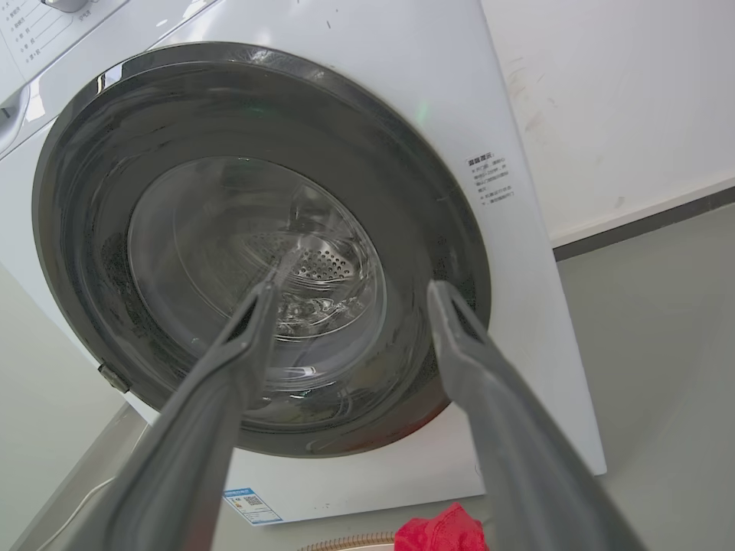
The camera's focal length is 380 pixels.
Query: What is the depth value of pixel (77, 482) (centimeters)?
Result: About 108.9 centimeters
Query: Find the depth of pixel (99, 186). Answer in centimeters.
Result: About 35.8 centimeters
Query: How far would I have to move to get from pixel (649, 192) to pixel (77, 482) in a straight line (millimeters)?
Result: About 1732 millimeters
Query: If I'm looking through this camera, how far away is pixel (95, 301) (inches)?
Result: About 16.4 inches
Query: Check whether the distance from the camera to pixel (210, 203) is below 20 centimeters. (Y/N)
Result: N
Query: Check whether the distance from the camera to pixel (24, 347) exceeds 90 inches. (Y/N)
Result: N
